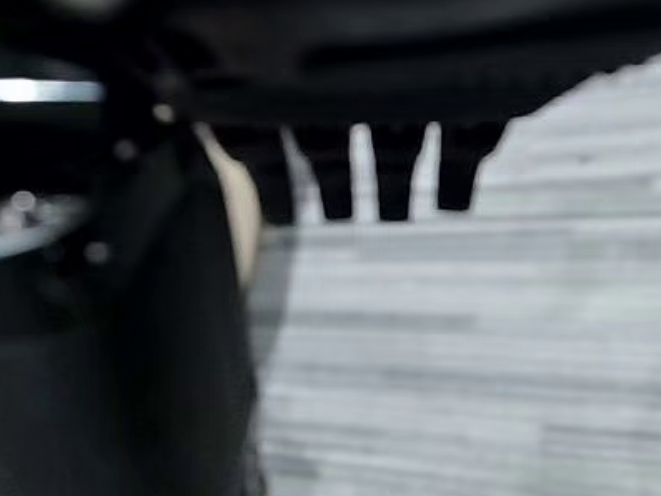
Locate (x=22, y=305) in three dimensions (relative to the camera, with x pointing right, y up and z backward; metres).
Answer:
(-0.040, -0.007, -0.072)

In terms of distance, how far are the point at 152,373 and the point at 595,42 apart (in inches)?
3.32

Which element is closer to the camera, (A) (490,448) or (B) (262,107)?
(B) (262,107)

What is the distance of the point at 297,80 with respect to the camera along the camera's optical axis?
2.61 inches

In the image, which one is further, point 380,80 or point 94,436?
point 94,436

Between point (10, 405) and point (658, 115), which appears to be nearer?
point (10, 405)

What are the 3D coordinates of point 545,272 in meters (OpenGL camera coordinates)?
(0.268, -0.030, -0.603)

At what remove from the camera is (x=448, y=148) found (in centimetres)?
10.5

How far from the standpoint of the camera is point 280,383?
686 millimetres

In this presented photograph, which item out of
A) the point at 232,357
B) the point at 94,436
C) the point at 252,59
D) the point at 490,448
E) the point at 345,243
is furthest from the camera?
the point at 345,243

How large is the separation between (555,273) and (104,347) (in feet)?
1.979

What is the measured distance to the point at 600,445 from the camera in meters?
0.513

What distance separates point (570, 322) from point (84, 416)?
0.584 m

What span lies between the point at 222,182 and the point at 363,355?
0.576m

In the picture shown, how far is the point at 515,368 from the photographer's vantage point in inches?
22.68

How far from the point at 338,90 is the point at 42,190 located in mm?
46

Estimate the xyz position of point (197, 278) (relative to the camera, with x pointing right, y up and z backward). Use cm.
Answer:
(-2.5, -0.6, -9.8)

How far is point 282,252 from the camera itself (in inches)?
30.09

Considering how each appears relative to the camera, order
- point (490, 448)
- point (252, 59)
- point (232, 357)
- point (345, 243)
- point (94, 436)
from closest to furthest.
1. point (252, 59)
2. point (94, 436)
3. point (232, 357)
4. point (490, 448)
5. point (345, 243)

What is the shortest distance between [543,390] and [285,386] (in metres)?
0.325

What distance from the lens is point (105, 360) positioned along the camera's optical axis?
0.083 m

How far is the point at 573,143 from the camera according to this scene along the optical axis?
0.648 meters

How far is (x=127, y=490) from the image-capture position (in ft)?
0.323
